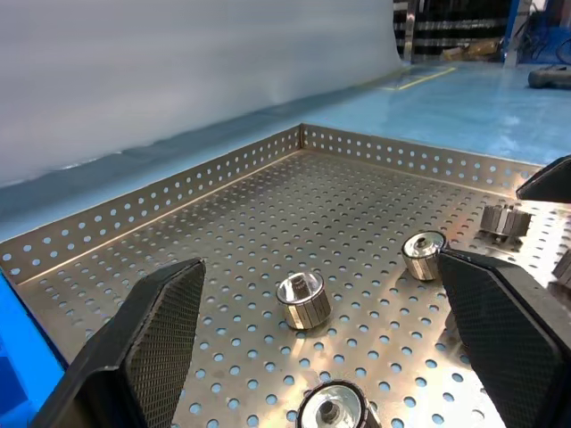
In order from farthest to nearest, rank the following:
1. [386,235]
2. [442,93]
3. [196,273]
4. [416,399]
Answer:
[442,93] > [386,235] > [416,399] > [196,273]

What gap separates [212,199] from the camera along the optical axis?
0.411 metres

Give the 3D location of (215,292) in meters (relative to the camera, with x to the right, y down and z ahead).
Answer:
(-0.055, 0.060, 0.275)

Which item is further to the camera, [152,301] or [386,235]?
[386,235]

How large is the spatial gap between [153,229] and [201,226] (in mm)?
50

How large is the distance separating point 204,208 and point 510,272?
34.5 centimetres

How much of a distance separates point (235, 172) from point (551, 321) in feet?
1.362

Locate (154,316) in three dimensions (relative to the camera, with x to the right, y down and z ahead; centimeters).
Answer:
(-2.6, 2.0, 6.9)

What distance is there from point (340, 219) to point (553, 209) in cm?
21.3

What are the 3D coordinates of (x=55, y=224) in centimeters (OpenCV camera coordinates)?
(-20.7, 0.8, 31.4)

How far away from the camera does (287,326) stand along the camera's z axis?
0.244 metres

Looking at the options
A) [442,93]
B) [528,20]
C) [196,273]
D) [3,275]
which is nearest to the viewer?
[196,273]

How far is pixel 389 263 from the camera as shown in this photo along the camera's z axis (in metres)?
0.298

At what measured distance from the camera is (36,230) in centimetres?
30.5

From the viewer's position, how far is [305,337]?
9.24 inches

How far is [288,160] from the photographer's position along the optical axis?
1.632ft

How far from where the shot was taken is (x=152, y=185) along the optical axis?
1.241 feet

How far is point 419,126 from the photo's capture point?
2.050 feet

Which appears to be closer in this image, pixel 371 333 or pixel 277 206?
pixel 371 333

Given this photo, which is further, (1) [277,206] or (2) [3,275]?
(1) [277,206]

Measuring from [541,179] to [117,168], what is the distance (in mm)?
512

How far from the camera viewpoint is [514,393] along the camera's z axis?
6.9 centimetres
